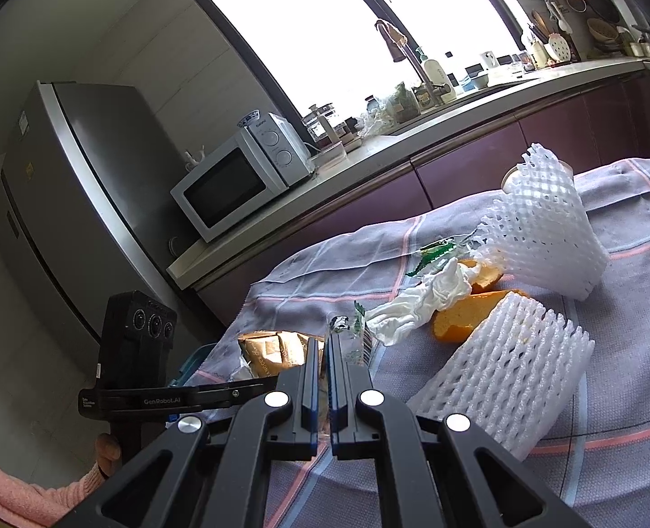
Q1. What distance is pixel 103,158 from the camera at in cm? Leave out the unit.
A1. 67.3

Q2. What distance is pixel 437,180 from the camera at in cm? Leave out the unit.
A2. 62.2

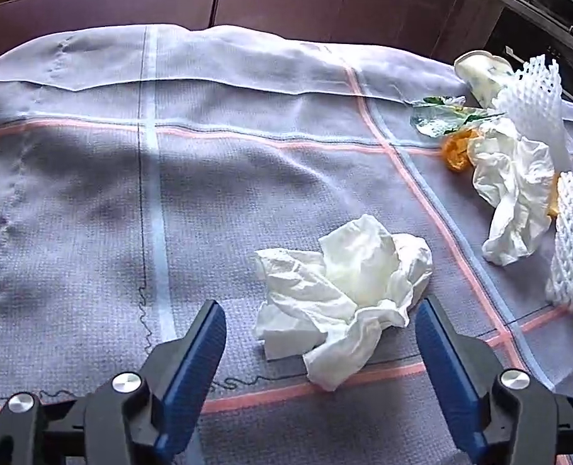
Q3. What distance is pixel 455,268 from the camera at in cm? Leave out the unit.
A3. 20.5

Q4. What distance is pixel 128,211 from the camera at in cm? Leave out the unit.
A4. 17.2

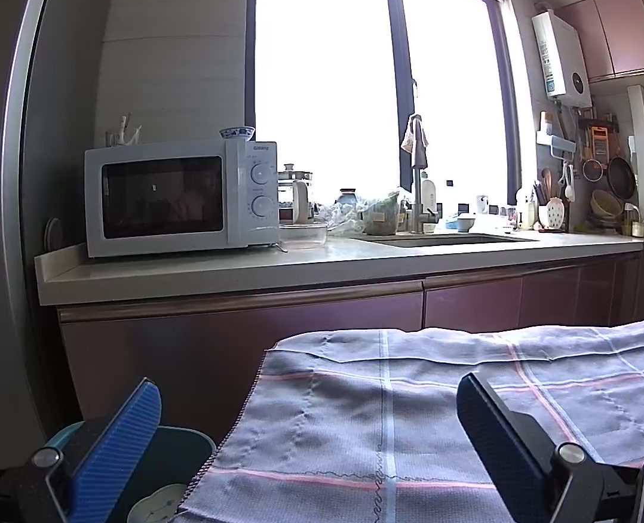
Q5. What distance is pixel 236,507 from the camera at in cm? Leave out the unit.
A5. 18.5

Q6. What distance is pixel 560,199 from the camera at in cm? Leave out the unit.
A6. 161.8

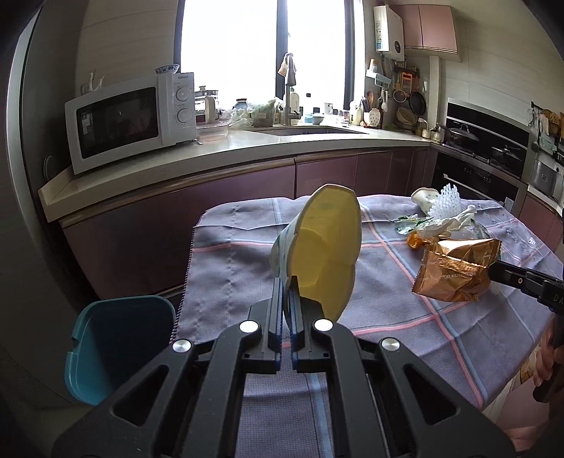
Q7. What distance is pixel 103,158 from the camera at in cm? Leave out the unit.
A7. 46.9

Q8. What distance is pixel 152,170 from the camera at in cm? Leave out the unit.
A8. 43.0

